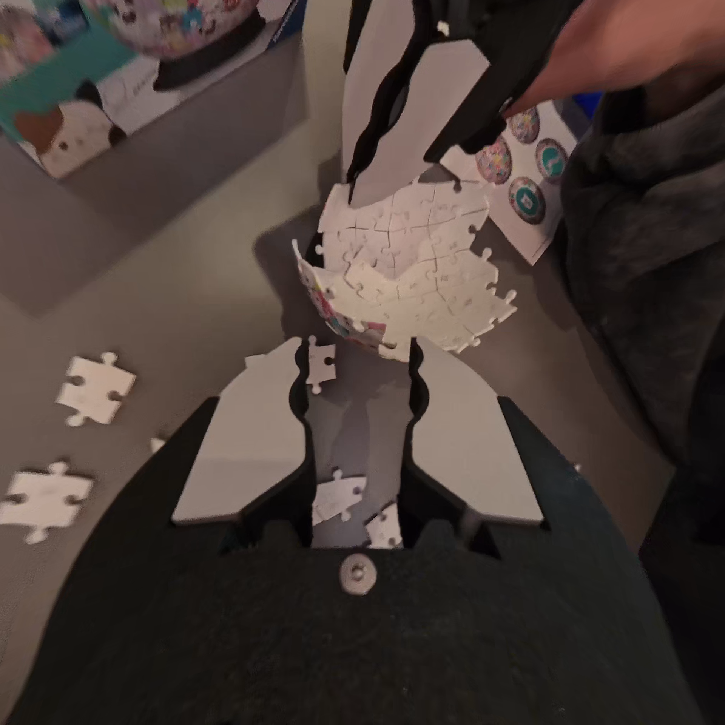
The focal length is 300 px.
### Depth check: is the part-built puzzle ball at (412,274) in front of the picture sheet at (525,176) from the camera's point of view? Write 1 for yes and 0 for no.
1

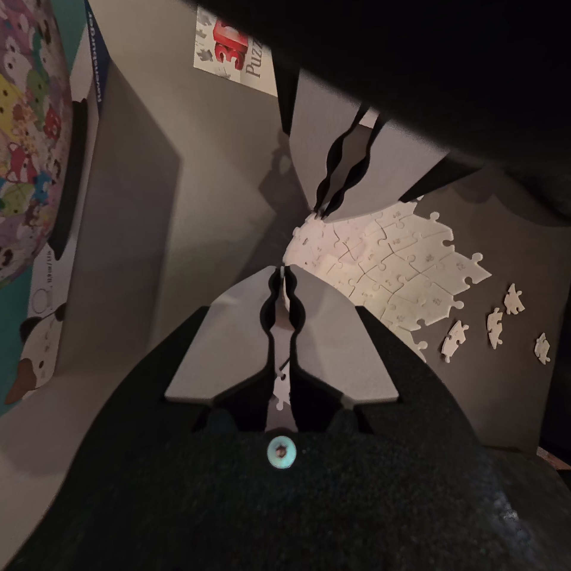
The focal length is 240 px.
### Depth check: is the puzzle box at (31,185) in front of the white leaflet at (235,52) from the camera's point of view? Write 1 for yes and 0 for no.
1

